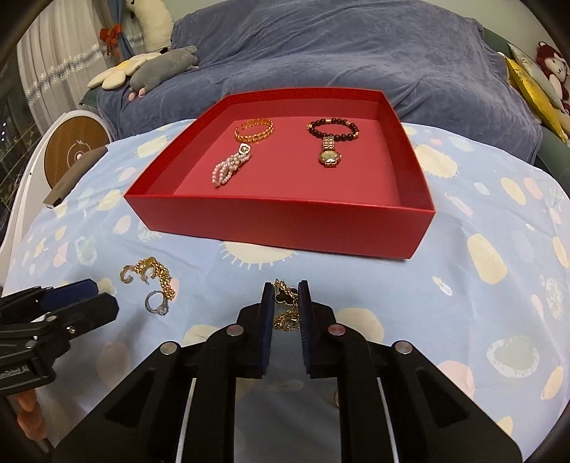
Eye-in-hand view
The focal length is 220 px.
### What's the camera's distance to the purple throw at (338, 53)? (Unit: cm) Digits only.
70.7

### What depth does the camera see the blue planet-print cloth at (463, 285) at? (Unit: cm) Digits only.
11.9

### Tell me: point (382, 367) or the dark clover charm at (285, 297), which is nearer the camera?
point (382, 367)

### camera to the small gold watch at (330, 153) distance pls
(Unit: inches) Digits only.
8.6

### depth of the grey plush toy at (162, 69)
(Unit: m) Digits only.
0.786

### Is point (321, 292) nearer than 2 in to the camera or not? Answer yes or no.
no

